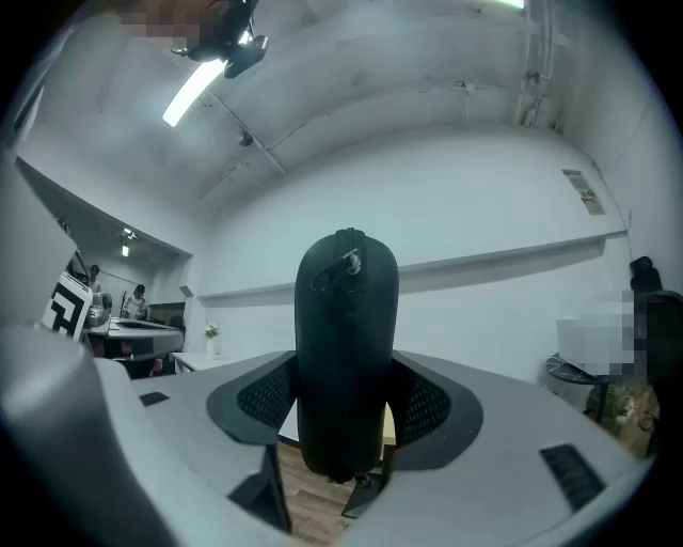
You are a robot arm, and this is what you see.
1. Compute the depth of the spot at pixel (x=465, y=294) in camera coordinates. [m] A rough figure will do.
0.9
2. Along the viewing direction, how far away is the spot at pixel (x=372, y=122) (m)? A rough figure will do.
1.4
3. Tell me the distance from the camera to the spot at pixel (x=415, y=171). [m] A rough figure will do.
1.2
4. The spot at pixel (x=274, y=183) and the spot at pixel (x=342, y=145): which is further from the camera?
spot at pixel (x=274, y=183)
